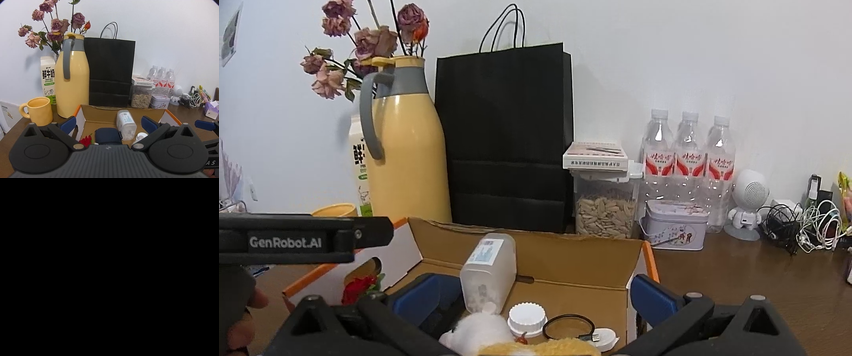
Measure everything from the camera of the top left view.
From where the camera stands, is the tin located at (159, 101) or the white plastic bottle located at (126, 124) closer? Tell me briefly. Should be the white plastic bottle.
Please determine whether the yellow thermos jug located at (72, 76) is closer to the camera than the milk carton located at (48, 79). Yes
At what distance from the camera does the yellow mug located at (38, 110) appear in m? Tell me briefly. Close to 0.270 m.
